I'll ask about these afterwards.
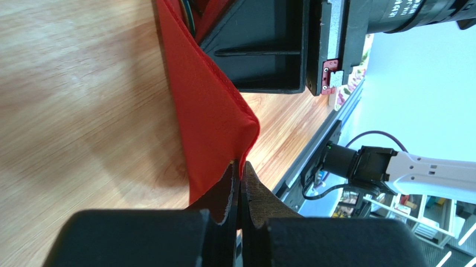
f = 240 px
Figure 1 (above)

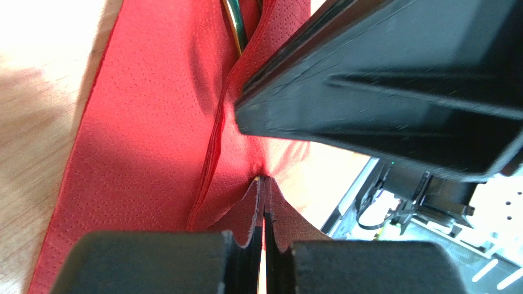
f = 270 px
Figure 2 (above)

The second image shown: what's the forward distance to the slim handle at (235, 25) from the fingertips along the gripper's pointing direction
12 mm
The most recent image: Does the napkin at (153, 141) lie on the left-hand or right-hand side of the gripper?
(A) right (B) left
(B) left
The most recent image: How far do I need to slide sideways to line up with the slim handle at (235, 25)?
left 10 mm
